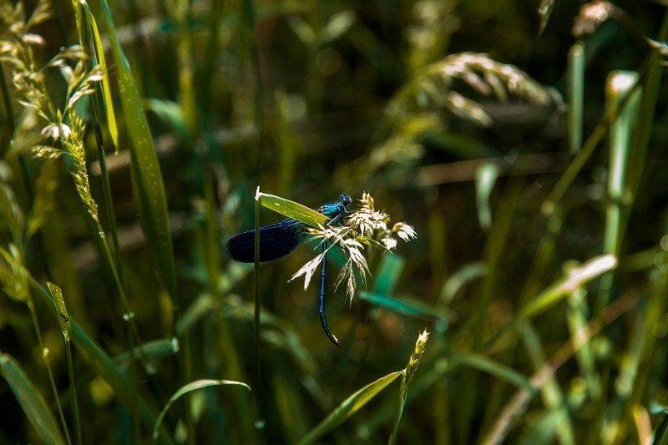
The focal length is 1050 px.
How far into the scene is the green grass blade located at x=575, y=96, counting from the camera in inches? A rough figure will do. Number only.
17
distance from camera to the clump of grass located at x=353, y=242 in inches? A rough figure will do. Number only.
11
